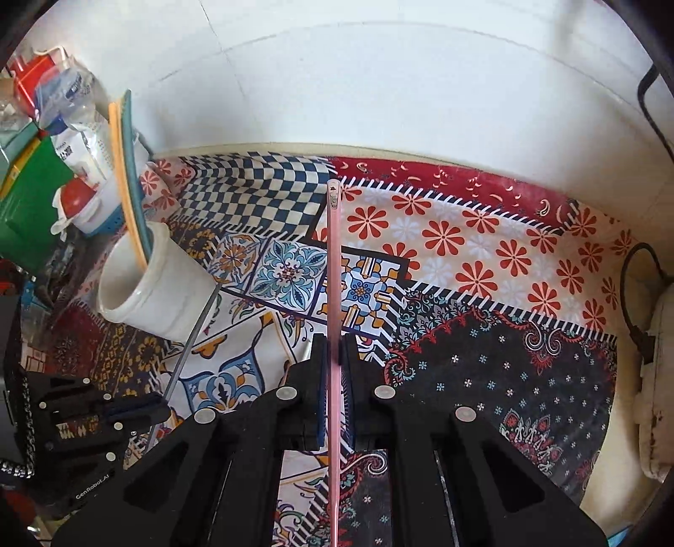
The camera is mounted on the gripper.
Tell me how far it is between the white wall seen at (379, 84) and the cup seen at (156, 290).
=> 234 mm
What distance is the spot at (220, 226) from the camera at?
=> 283 mm
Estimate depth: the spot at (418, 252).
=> 219 mm
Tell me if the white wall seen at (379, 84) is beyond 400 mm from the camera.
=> nope
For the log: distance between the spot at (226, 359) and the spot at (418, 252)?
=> 194 mm
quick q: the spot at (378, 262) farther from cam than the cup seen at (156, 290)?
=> yep
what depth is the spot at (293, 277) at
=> 233 mm
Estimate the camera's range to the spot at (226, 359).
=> 211 mm
